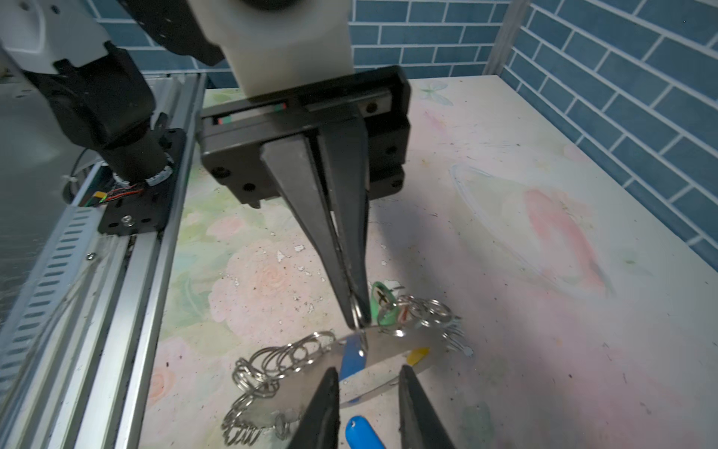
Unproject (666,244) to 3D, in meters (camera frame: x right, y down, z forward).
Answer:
(0.453, 0.012, 0.380)

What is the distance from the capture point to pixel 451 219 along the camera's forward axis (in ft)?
1.22

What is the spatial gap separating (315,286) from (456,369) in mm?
170

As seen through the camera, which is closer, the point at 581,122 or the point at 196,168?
the point at 196,168

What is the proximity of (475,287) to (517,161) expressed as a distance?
28.0 centimetres

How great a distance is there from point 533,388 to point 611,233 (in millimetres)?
282

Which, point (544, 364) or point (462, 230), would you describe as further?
point (462, 230)

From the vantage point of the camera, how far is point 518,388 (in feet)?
0.82

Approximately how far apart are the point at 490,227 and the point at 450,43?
518 mm

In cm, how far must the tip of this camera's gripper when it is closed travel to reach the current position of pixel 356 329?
1.7

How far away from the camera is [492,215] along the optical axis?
1.254 ft

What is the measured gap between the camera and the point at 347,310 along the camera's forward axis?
9.7 cm

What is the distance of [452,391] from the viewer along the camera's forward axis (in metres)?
0.25

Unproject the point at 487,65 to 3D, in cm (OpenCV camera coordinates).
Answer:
(33.7, -43.7, 69.8)

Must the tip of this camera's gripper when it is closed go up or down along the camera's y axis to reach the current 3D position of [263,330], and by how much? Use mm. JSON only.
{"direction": "down", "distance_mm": 43}

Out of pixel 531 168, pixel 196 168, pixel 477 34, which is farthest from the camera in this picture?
pixel 477 34

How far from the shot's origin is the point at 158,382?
23.1cm

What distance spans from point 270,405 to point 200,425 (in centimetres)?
10.7

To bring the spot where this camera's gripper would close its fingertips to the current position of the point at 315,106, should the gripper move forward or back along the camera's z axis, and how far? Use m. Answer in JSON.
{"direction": "forward", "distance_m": 0.018}

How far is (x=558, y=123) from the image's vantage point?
0.57 meters

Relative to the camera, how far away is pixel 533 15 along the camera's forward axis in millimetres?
590

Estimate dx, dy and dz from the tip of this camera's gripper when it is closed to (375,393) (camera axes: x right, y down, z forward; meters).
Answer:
(0.010, 0.090, 0.145)

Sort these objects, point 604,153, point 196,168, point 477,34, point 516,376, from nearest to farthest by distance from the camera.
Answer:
point 516,376, point 196,168, point 604,153, point 477,34

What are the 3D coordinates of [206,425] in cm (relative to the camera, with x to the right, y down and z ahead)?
(-13.6, 15.3, 21.6)

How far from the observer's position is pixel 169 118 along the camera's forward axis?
1.468 ft

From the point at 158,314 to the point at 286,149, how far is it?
0.27 metres
